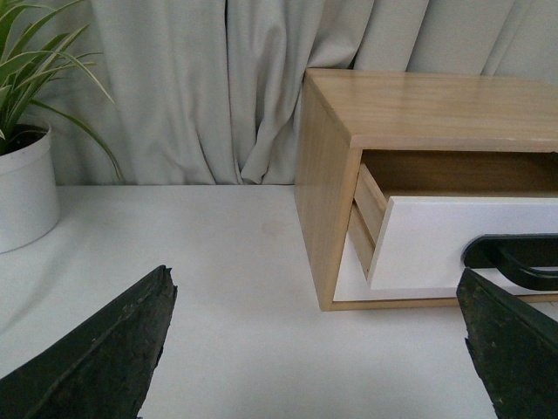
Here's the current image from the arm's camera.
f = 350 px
From the camera, how far is the drawer at (435,244)? Tell me briefly.

The depth is 23.3 centimetres.

Please tell me the depth of the point at (493,148) as seen from the camera. Tell me briefly.

Roughly 29.3 centimetres.

From this vantage point, how far off is the point at (321,310)? Tell me briefly.

39.0 centimetres from the camera.

Which object lies further away from the lens, the point at (149,159) or the point at (500,326)? Tell me briefly.

The point at (149,159), by depth.

The point at (265,263) — depth? Tell me briefly.

The point at (265,263) sits about 45.6 centimetres away.

